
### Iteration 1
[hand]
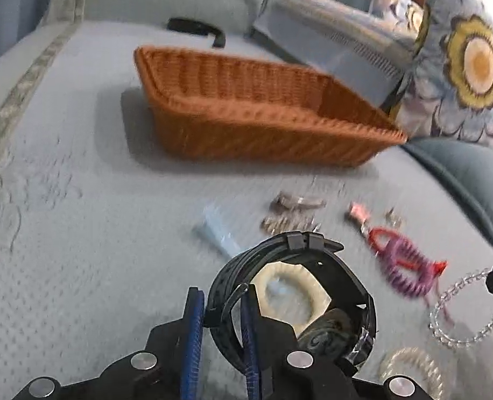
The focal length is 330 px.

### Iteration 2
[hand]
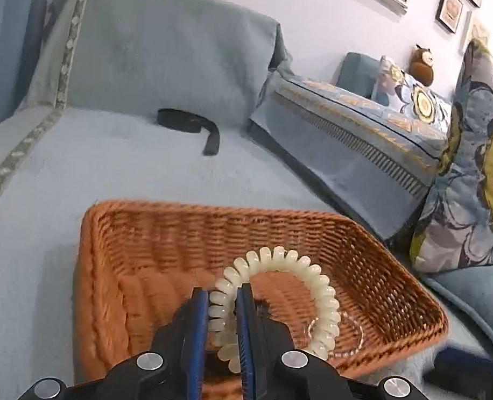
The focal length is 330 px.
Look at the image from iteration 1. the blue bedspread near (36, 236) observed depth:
18.3 cm
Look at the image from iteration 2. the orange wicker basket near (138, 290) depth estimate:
25.6 cm
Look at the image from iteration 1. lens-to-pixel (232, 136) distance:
27.3 cm
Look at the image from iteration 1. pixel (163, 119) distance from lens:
25.2 cm
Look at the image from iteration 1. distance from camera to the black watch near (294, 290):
21.0 cm
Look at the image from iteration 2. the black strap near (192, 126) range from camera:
94.5 cm
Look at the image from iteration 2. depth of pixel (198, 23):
98.3 cm
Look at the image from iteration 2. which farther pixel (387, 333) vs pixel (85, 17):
pixel (85, 17)
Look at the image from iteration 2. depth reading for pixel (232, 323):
11.9 cm
